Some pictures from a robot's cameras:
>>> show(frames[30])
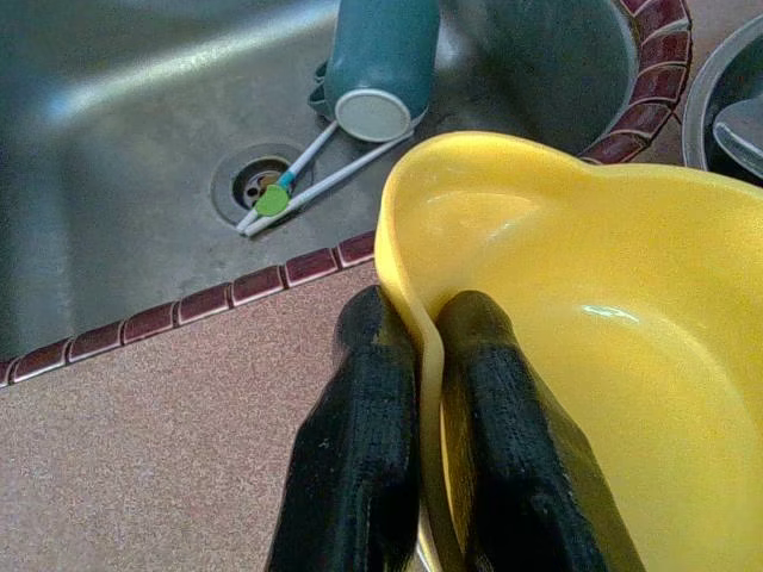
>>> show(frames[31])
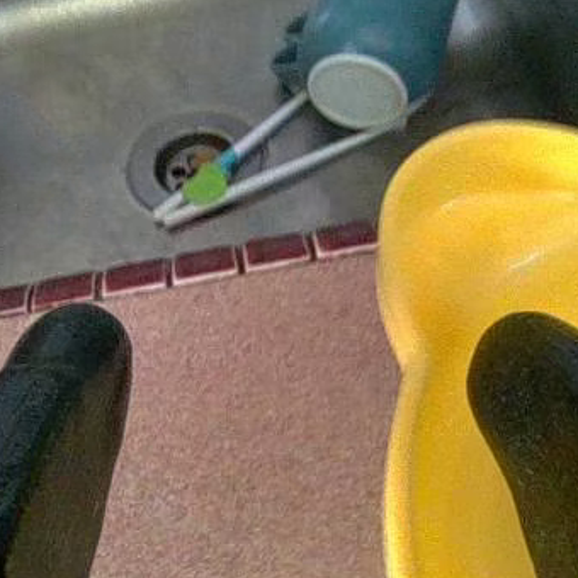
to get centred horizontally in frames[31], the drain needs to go right.
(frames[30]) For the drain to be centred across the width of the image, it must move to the right.
